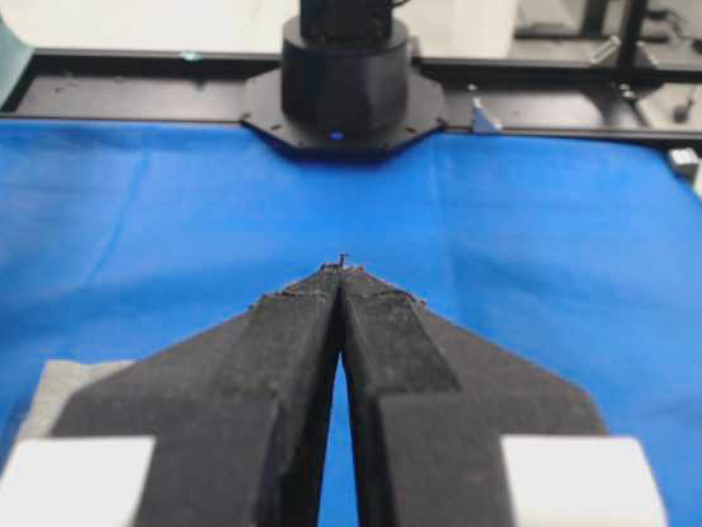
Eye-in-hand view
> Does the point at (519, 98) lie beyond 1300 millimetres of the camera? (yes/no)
no
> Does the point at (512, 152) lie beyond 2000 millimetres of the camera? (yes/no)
no
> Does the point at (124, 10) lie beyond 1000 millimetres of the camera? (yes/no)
yes
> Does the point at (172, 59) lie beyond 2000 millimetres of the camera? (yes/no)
no
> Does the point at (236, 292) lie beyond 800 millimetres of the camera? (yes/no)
no
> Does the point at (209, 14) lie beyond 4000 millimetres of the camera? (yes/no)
no
